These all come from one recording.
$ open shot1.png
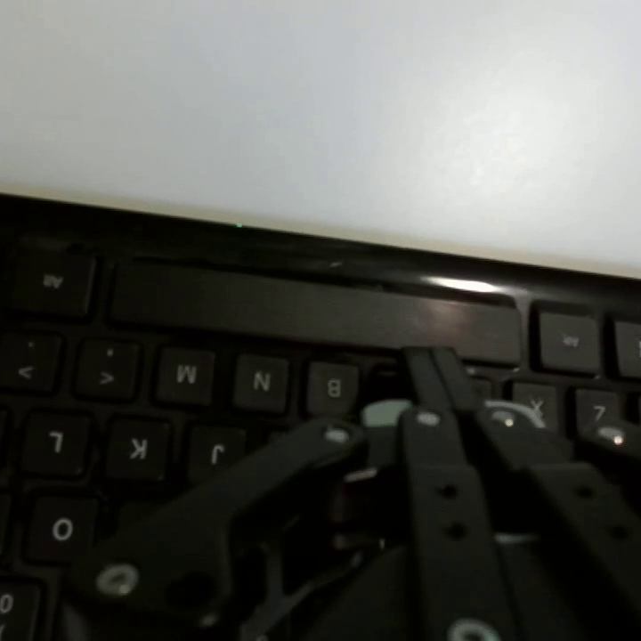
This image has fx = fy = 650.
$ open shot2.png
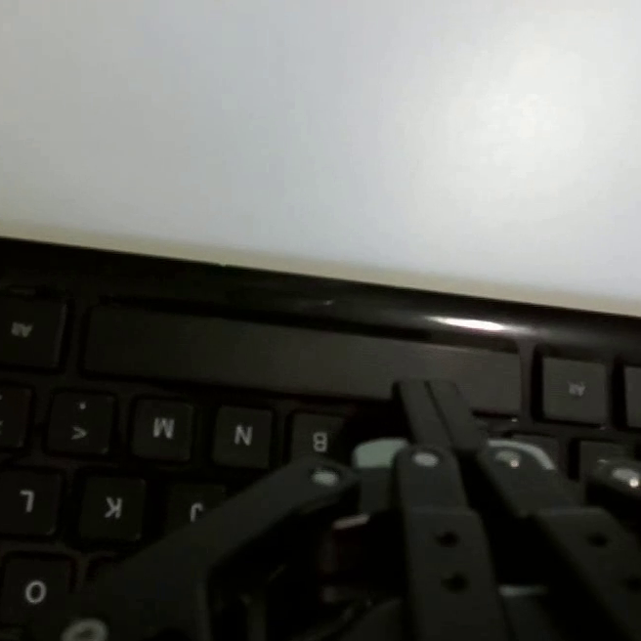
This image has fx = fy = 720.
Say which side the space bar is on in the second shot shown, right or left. left
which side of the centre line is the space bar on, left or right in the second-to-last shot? left
